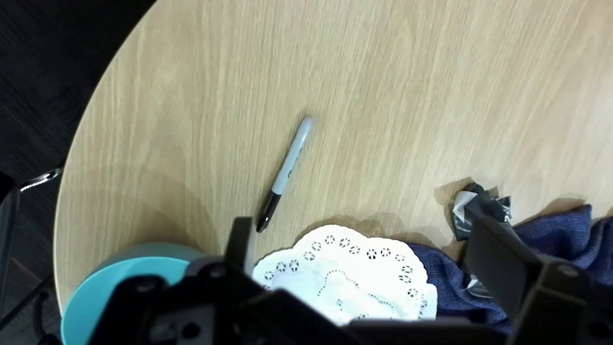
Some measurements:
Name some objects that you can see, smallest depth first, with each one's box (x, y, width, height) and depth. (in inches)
gray marker pen: [256, 117, 57, 116]; 16.6 in
white paper doily: [252, 225, 185, 100]; 18.6 in

